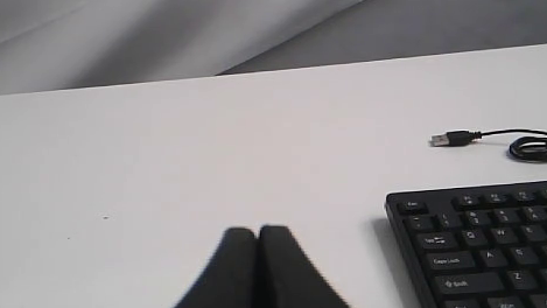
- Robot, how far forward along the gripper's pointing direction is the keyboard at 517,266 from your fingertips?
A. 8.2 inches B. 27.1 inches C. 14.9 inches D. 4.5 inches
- A. 8.2 inches
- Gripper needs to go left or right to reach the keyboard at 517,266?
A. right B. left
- A. right
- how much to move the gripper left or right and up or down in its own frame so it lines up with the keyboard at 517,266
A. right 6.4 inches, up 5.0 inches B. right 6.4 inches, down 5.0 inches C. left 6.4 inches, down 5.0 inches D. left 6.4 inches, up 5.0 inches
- B. right 6.4 inches, down 5.0 inches
